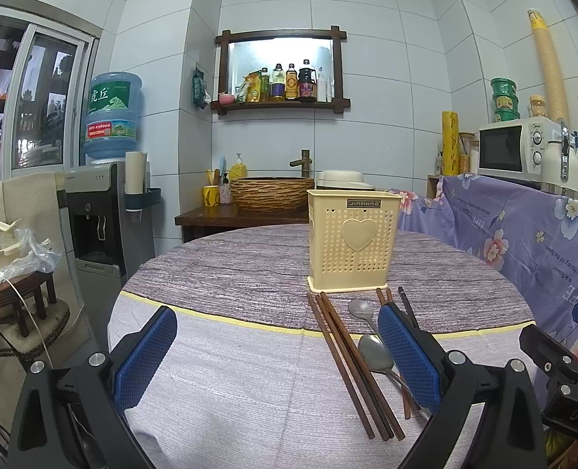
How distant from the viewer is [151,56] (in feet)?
2.801

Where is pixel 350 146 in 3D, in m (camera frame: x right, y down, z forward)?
(0.346, -0.487, 1.308)

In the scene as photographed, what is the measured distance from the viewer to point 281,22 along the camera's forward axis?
1.121 metres

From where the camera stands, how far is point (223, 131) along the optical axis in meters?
1.326

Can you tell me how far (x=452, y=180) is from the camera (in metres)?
1.023

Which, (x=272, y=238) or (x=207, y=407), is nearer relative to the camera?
(x=207, y=407)

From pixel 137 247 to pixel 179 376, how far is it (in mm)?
933

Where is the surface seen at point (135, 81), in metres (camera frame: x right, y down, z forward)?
(-0.653, -0.670, 0.783)

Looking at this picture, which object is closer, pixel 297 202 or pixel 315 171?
pixel 297 202

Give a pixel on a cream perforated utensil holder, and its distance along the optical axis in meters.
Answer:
[352,241], 0.364 meters

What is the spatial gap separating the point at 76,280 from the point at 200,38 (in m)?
1.377

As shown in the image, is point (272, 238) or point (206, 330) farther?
point (272, 238)

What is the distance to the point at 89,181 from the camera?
0.736m

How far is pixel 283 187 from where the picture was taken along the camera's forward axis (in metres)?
0.972

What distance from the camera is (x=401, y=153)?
1.291m

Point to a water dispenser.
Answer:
(108, 213)

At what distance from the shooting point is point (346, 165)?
52.62 inches

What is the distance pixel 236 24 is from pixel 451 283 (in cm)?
171.0

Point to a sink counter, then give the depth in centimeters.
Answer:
(243, 206), 104.7 centimeters

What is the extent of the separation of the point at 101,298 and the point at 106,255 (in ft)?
0.691

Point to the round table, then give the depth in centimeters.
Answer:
[215, 369], 21.6 centimeters
